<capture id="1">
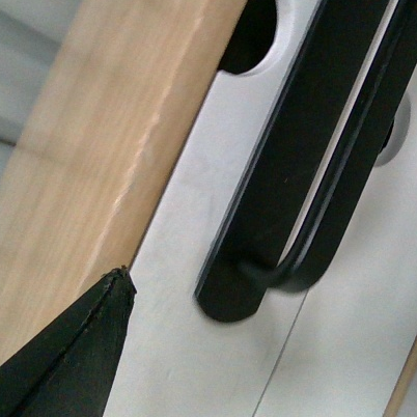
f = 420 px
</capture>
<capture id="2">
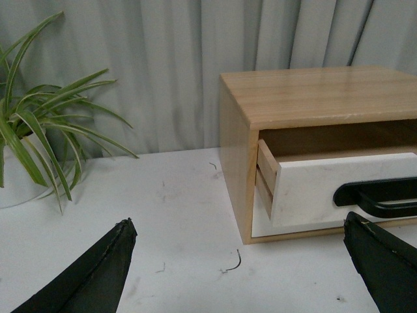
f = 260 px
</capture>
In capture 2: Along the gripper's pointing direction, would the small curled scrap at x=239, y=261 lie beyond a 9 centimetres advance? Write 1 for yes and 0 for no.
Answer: 1
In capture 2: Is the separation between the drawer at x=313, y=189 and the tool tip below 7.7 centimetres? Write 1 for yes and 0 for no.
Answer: 0
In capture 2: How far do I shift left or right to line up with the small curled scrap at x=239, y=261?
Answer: That's 3.7 centimetres right.
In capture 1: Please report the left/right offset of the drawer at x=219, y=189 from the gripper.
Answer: 1.9 centimetres left to line up with the drawer at x=219, y=189.
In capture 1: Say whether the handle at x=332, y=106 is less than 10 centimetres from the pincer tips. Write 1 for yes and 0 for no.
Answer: 1
